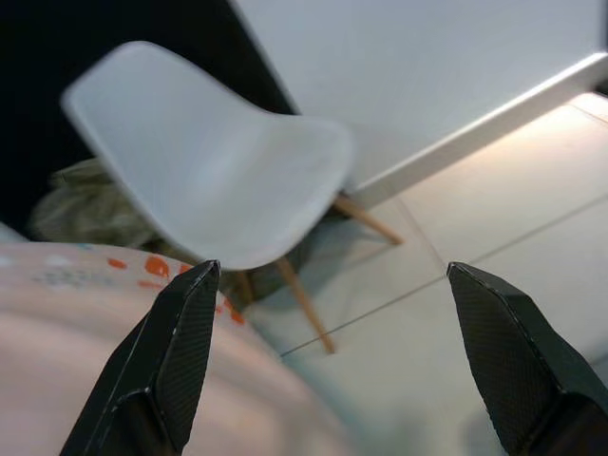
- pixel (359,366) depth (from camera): 908 mm
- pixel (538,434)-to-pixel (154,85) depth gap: 853 mm
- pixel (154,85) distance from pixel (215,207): 345 mm
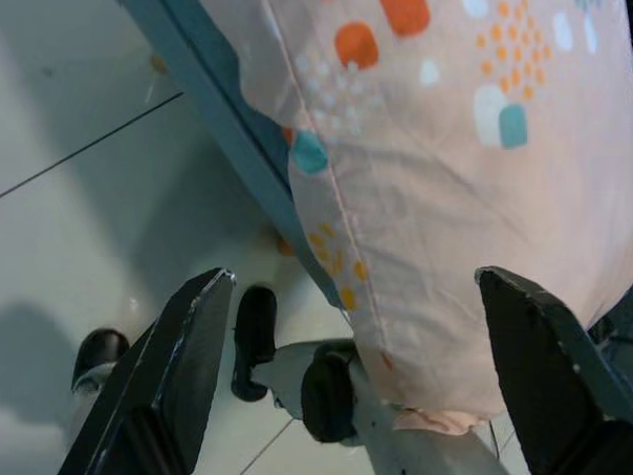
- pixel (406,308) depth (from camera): 261 mm
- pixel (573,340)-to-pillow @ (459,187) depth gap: 167 mm
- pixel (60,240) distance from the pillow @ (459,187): 572 mm
